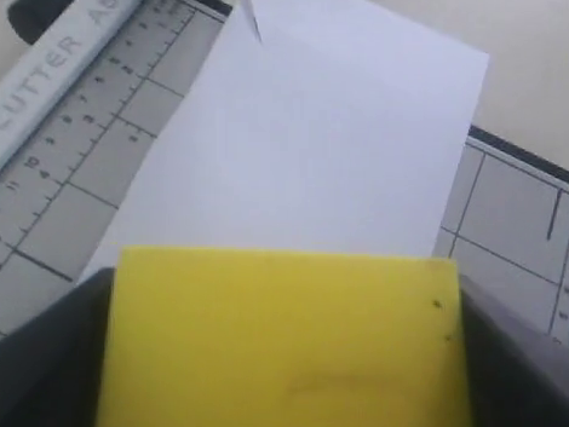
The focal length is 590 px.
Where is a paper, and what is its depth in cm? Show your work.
Location: (314, 138)
Opposite edges: (175, 115), (437, 233)
Size in the image = √((437 − 175)² + (233 − 115)²) = 287 px
True size ≈ 10.8 cm
Depth = focal length × true size ÷ size in the image = 590 × 10.8 ÷ 287 = 22.2 cm
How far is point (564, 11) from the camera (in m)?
0.33
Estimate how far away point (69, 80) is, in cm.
21.9
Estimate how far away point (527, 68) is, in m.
0.31
